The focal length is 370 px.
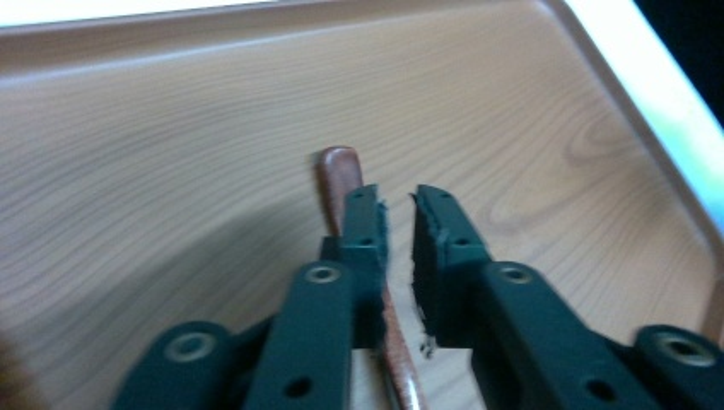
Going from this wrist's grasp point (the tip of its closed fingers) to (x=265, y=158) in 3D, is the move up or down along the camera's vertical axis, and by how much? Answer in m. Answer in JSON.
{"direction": "up", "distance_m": 0.023}

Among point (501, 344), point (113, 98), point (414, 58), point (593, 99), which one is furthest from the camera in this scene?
point (593, 99)

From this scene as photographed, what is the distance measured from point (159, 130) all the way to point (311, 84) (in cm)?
6.3

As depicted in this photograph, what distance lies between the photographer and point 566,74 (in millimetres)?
270

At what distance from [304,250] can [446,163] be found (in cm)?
8.6

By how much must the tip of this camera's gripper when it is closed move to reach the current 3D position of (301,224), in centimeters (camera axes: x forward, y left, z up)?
(1.7, 3.1, 0.0)

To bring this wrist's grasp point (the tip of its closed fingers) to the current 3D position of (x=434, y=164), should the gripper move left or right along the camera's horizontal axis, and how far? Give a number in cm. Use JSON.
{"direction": "right", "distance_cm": 2.4}

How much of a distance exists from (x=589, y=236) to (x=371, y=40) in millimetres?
165

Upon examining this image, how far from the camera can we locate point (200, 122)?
0.411ft

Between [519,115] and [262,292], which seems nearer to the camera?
[262,292]

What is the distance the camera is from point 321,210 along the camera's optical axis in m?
0.136

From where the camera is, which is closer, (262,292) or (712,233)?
(262,292)

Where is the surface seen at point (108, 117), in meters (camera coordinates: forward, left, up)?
(0.112, 0.077, 0.027)

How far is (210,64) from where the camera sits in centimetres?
13.4

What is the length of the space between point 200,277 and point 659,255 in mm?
281

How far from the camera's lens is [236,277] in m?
0.113

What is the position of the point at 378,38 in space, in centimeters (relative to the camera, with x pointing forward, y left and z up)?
(18.4, -0.9, 8.3)

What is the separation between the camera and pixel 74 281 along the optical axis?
0.308 feet

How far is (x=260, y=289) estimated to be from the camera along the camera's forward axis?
0.378 ft

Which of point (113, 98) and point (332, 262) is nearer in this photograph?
point (332, 262)

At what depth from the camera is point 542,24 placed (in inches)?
11.00

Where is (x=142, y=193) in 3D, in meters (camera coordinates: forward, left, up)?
(0.109, 0.064, 0.003)

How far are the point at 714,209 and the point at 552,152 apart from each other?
0.218m

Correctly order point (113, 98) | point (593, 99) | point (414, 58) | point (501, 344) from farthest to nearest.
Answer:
1. point (593, 99)
2. point (414, 58)
3. point (113, 98)
4. point (501, 344)

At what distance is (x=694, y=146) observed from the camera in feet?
1.156

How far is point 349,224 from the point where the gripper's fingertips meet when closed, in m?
0.029

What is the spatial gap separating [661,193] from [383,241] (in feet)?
0.964
